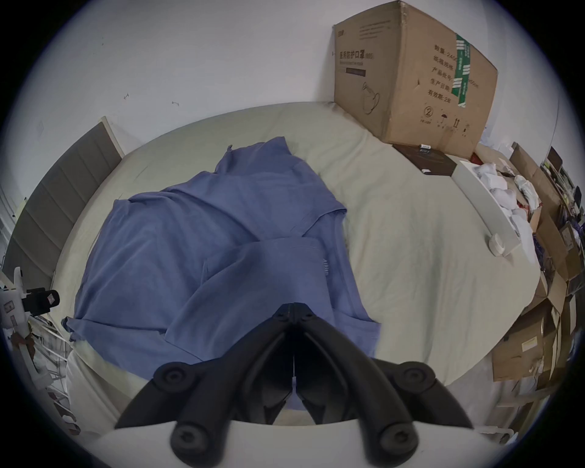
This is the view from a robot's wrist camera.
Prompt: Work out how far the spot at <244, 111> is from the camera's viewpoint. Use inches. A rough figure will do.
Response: about 29 inches

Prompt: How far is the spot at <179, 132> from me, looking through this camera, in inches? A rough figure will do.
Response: about 27 inches

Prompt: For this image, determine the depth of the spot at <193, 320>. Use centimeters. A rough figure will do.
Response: about 17 centimeters

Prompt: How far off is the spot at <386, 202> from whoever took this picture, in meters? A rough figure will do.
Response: about 0.29 meters

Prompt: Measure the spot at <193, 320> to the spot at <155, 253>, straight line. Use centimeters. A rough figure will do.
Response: about 15 centimeters

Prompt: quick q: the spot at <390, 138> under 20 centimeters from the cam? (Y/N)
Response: N

